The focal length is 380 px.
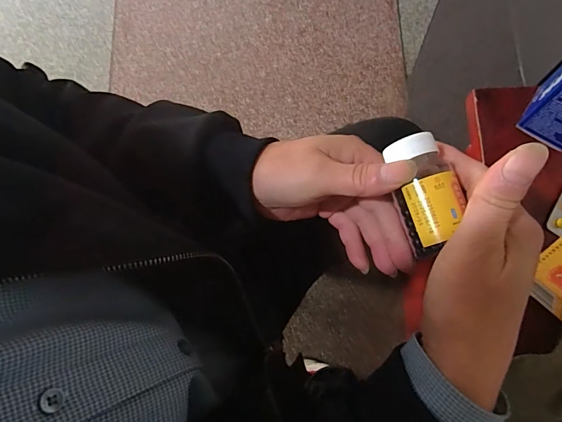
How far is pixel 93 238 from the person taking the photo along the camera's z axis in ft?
0.696

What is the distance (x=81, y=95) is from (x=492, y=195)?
31.1 cm

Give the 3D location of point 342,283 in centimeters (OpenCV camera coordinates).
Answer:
(14.5, 16.9, 88.8)

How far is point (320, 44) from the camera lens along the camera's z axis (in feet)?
3.316

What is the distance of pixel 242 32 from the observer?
103.7cm

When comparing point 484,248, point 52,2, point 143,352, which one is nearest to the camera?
point 484,248

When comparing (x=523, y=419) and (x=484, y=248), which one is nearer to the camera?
(x=484, y=248)

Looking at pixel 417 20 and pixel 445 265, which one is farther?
pixel 417 20

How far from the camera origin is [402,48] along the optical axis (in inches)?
38.94

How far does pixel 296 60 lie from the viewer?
1001 mm

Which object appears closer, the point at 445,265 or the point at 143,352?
the point at 445,265

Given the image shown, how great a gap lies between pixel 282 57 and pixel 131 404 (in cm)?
94.5

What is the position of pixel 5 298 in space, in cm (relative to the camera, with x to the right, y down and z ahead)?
(-13.6, 4.4, 20.5)

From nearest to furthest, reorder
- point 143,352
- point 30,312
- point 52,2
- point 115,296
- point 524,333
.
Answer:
point 30,312, point 143,352, point 115,296, point 524,333, point 52,2

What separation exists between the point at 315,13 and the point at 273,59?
175 millimetres

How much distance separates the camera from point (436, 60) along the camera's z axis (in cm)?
98.0

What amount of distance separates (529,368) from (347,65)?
2.857 feet

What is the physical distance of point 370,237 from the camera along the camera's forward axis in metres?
0.287

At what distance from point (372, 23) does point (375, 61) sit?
11.7 cm

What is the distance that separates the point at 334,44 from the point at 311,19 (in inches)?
3.65

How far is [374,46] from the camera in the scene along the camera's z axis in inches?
39.34

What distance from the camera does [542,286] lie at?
27.4cm

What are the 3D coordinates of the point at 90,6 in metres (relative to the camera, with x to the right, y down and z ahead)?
(-0.511, -0.555, 1.094)
